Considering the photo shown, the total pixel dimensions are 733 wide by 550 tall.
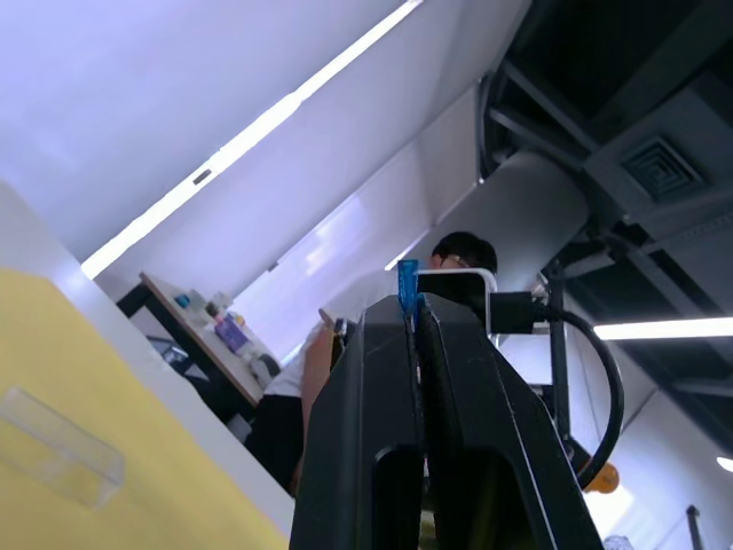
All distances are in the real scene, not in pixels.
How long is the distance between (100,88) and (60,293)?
1.764ft

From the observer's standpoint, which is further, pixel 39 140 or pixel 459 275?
pixel 39 140

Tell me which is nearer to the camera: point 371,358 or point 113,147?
point 371,358

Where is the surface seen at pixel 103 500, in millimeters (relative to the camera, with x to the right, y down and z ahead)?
(-176, 153, 300)

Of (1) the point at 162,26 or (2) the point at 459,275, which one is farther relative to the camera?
(1) the point at 162,26

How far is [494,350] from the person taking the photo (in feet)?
0.240

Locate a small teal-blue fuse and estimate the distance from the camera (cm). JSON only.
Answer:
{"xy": [407, 281], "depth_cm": 10.0}

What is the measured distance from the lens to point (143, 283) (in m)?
1.226

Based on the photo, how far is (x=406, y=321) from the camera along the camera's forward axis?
0.082m

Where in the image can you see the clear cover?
(57, 440)

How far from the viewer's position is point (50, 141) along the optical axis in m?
0.870

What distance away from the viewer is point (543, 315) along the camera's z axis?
0.716ft

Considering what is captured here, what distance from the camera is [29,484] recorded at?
0.860 feet

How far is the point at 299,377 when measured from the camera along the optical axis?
1061mm

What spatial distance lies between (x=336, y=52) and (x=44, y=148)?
867mm

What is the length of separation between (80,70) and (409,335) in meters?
0.987

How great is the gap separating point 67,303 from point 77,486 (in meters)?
0.310

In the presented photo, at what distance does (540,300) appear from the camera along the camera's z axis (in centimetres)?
22.4

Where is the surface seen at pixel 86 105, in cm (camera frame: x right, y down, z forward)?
(-54.9, -33.0, 88.0)
